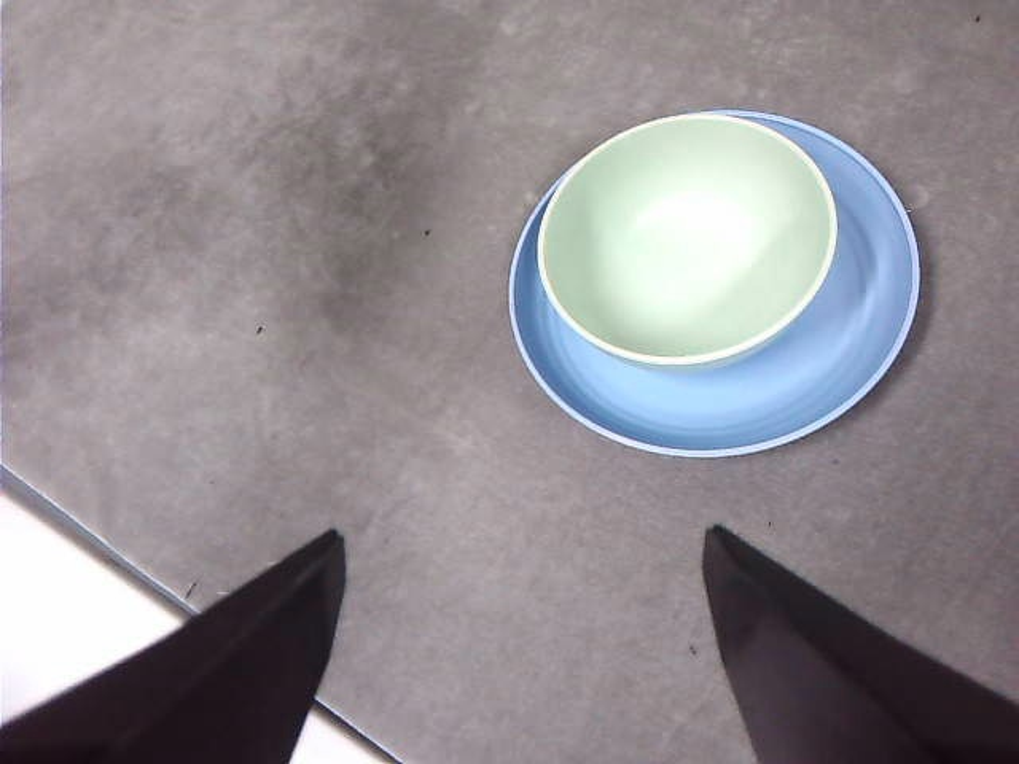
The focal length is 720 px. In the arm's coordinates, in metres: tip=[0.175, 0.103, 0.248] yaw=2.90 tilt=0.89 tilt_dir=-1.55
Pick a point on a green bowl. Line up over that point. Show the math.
Green bowl: at (688, 234)
Spot straight below the gripper: (673, 675)
Error right in the image ≈ 0.029 m
Error up in the image ≈ 0.228 m
Image right, in the arm's axes = (cos(yaw), sin(yaw)) = (cos(2.90), sin(2.90)) = (-0.971, 0.239)
Image up, in the arm's axes = (-sin(yaw), cos(yaw)) = (-0.239, -0.971)
Move = error right × image right + error up × image up = 0.029 × (-0.971, 0.239) + 0.228 × (-0.239, -0.971) = (-0.083, -0.214) m
New position = tip + move = (0.175, 0.103) + (-0.083, -0.214) = (0.092, -0.111) m
Distance to move = √((-0.083)² + (-0.214)²) = 0.230 m
Lined up to begin with (within 0.02 m)? 0.230 ≥ 0.02, so no
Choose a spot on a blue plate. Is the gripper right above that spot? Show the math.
Blue plate: at (773, 397)
Spot straight below the gripper: (673, 675)
Error right in the image ≈ 0.060 m
Error up in the image ≈ 0.127 m
Image right, in the arm's axes = (cos(yaw), sin(yaw)) = (cos(2.90), sin(2.90)) = (-0.971, 0.239)
Image up, in the arm's axes = (-sin(yaw), cos(yaw)) = (-0.239, -0.971)
Move = error right × image right + error up × image up = 0.060 × (-0.971, 0.239) + 0.127 × (-0.239, -0.971) = (-0.089, -0.109) m
New position = tip + move = (0.175, 0.103) + (-0.089, -0.109) = (0.086, -0.006) m
Distance to move = √((-0.089)² + (-0.109)²) = 0.141 m
Lined up (within 0.02 m)? 0.141 ≥ 0.02, so no
